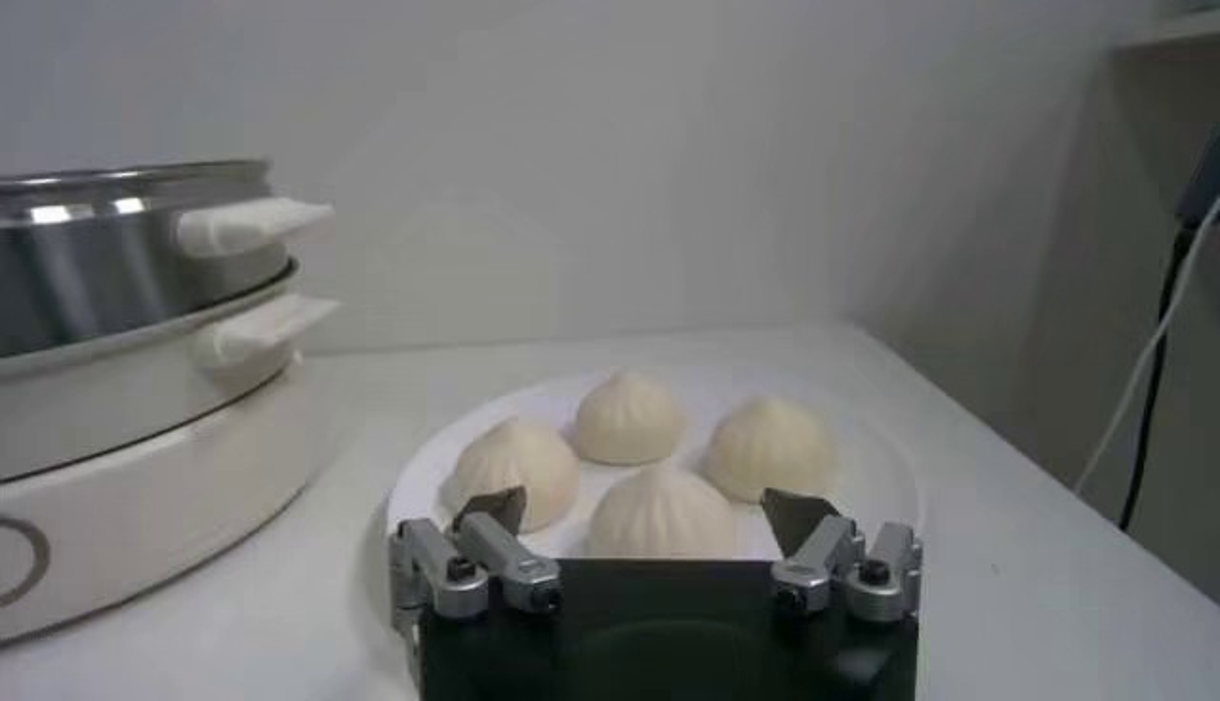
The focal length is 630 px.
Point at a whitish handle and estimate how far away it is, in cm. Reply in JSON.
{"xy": [225, 229], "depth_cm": 32.3}
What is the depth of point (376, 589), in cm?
34.4
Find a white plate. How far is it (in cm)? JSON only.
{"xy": [874, 496], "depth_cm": 39.1}
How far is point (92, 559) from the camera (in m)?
0.318
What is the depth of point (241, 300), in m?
0.362
